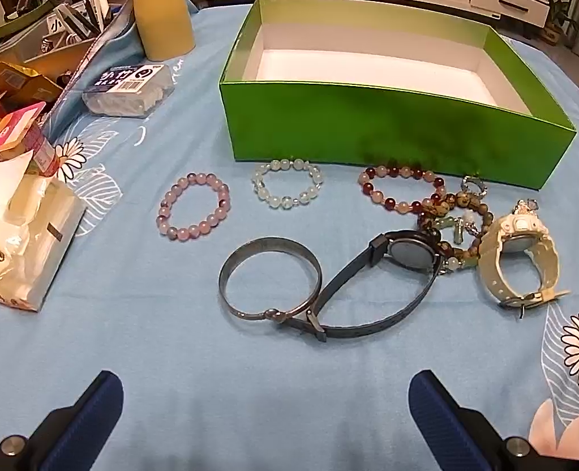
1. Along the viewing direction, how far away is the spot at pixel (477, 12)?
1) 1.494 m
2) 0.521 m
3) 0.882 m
1
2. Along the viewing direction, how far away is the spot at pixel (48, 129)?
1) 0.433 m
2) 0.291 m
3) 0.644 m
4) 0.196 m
2
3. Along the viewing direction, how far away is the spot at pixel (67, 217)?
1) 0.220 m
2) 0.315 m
1
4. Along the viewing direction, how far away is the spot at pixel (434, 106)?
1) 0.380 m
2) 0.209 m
2
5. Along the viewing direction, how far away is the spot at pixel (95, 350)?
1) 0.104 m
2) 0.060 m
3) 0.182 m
3
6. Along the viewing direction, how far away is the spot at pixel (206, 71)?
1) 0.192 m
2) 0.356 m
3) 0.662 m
2
